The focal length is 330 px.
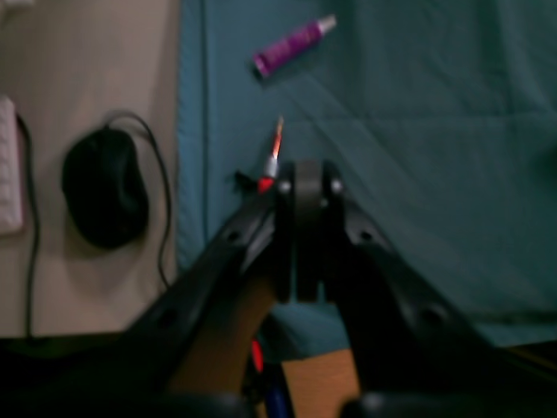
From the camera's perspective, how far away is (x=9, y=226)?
30.5 cm

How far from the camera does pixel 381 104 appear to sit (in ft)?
0.97

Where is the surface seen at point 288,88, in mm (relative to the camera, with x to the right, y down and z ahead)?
(10, -114, 312)

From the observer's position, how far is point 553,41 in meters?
0.28

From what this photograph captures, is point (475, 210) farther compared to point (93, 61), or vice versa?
point (93, 61)

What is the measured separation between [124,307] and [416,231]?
257mm

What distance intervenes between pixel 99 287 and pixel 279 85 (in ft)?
0.80

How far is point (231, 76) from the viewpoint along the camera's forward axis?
0.32 m

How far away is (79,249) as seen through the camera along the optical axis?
0.31 meters

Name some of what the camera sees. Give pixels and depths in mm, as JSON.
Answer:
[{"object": "red screwdriver", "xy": [273, 154], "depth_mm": 294}, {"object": "mouse", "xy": [105, 187], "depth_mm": 281}, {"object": "purple tube", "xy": [292, 46], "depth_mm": 308}]

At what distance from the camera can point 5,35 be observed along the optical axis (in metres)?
0.37

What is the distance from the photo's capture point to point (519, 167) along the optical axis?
10.44 inches

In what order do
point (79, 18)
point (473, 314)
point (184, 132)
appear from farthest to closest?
point (79, 18)
point (184, 132)
point (473, 314)

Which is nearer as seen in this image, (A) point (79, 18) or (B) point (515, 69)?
(B) point (515, 69)

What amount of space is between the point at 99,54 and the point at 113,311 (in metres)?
0.25

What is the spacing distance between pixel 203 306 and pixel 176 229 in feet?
0.74

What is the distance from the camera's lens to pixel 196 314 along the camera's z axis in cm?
6.3

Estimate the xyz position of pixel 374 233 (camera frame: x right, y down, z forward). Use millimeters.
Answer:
(24, 6, 81)
